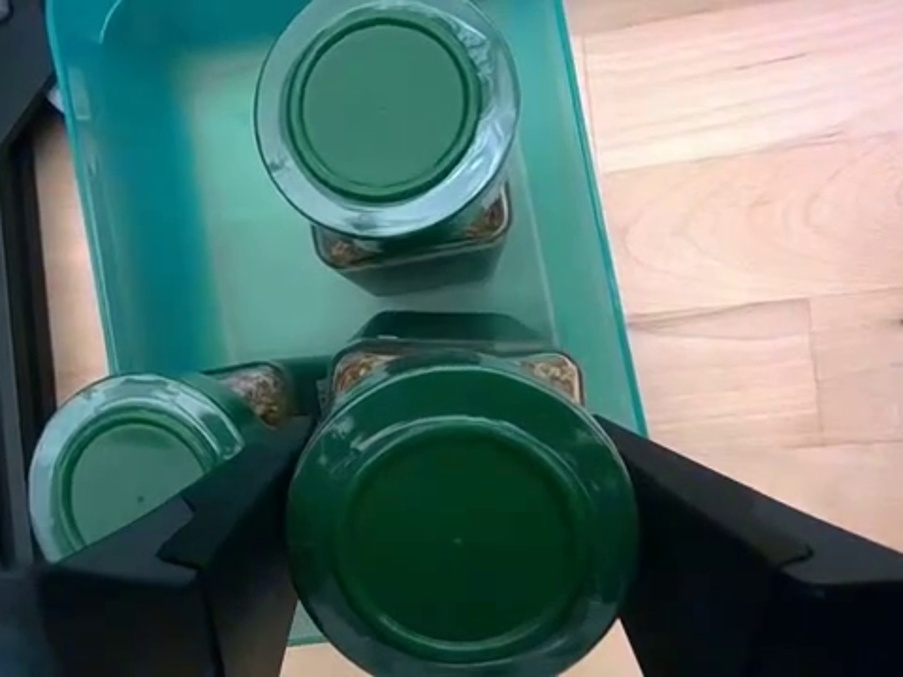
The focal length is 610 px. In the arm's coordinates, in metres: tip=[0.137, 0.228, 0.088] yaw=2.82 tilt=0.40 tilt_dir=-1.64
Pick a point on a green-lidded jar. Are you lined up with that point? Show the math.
Green-lidded jar: pixel (386, 94)
Going straight down, the gripper lands at: (437, 450)
Error right in the image ≈ -0.007 m
Error up in the image ≈ 0.059 m
Image right, in the arm's axes = (cos(yaw), sin(yaw)) = (cos(2.82), sin(2.82)) = (-0.949, 0.316)
Image up, in the arm's axes = (-sin(yaw), cos(yaw)) = (-0.316, -0.949)
Move = error right × image right + error up × image up = -0.007 × (-0.949, 0.316) + 0.059 × (-0.316, -0.949) = (-0.012, -0.058) m
Target = tip + move = (0.137, 0.228) + (-0.012, -0.058) = (0.125, 0.170) m
Distance to move = √((-0.012)² + (-0.058)²) = 0.059 m
Lined up (within 0.02 m)? 0.059 ≥ 0.02, so no
